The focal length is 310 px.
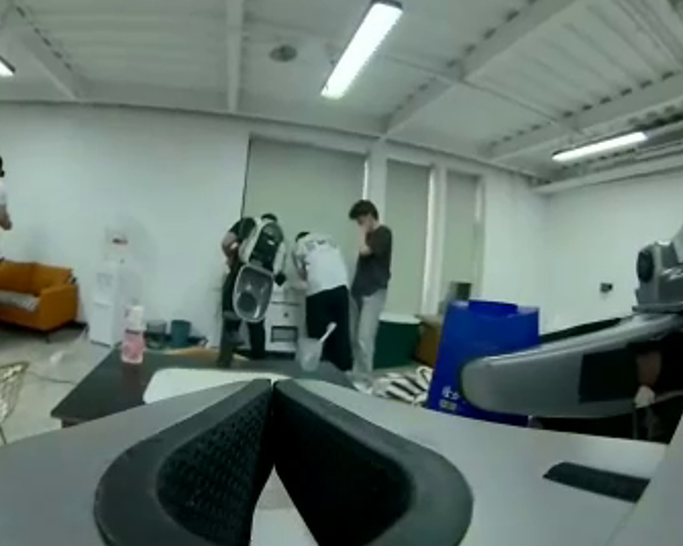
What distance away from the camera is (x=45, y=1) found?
0.993 m

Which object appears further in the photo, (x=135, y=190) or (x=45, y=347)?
(x=135, y=190)

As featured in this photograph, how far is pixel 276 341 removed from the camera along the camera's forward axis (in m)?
2.926

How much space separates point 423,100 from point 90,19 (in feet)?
9.883

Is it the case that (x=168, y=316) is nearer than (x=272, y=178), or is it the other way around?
(x=168, y=316)

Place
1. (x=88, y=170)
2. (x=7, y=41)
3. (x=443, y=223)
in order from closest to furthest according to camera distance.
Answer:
(x=7, y=41)
(x=88, y=170)
(x=443, y=223)

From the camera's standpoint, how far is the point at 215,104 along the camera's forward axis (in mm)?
2752

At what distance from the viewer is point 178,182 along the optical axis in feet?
9.357

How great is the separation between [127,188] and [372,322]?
2838 millimetres

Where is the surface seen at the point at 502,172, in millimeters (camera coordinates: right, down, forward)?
(2448, -1418, 4391)

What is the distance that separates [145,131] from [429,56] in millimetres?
2917

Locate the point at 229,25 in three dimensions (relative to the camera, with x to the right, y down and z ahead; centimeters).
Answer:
(-66.3, -163.9, 154.5)

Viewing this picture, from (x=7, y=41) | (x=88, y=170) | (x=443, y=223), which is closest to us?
(x=7, y=41)

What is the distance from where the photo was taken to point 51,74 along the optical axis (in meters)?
1.649

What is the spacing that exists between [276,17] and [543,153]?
12.794 ft

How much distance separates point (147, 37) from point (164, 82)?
757mm

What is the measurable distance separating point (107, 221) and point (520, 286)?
5.593 metres

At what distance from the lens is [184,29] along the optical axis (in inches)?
66.75

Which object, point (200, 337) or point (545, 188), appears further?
point (545, 188)

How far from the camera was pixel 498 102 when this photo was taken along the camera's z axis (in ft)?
9.289

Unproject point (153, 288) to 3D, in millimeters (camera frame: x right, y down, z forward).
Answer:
(-1932, 208, 2831)

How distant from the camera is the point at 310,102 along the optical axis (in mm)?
3054

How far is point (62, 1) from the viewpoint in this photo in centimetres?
105.7
